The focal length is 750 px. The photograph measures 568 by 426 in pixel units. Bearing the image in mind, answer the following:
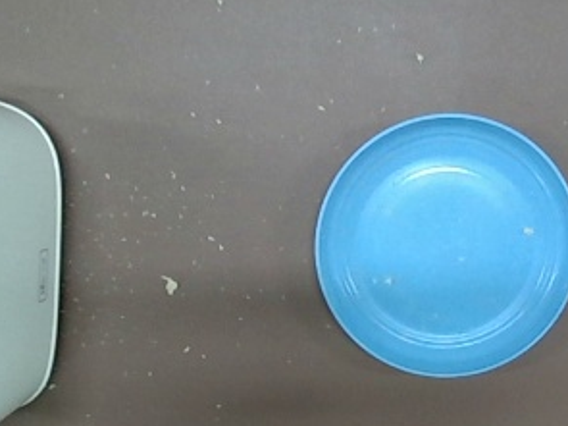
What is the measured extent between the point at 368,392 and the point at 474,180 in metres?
0.187

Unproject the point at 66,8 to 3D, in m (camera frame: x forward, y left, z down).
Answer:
(0.577, 0.152, -0.143)

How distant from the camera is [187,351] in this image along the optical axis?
0.594 m

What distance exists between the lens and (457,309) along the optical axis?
1.853 ft

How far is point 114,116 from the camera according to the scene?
1.906 ft

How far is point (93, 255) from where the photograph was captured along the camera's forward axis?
23.34 inches

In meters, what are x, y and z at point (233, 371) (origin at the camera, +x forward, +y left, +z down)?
(0.592, 0.039, 0.125)

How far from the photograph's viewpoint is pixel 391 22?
1.827ft

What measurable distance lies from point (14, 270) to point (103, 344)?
116 mm

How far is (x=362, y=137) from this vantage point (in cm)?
56.6

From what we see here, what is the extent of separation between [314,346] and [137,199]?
0.571 feet

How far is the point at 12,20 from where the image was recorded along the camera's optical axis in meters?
0.581

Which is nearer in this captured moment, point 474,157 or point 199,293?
point 474,157

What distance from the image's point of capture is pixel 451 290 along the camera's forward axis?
1.852 feet

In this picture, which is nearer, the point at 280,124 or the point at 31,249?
the point at 31,249

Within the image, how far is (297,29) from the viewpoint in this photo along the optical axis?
564 millimetres

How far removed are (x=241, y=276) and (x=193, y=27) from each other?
184 millimetres

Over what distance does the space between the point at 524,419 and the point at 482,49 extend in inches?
11.54

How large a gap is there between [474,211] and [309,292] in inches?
5.59

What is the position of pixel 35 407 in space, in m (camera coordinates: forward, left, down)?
(0.609, 0.195, 0.155)

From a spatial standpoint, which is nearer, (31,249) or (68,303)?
(31,249)
